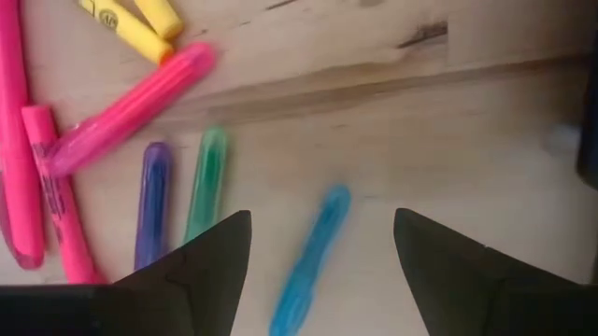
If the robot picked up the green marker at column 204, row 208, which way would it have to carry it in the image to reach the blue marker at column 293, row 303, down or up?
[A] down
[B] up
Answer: A
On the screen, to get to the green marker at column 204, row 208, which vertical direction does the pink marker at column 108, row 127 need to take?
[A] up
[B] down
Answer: B
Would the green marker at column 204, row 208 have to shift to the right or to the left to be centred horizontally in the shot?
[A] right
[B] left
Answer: A
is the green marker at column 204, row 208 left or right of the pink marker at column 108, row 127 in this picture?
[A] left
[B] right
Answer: B
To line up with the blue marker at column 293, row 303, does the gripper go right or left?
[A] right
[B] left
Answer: B
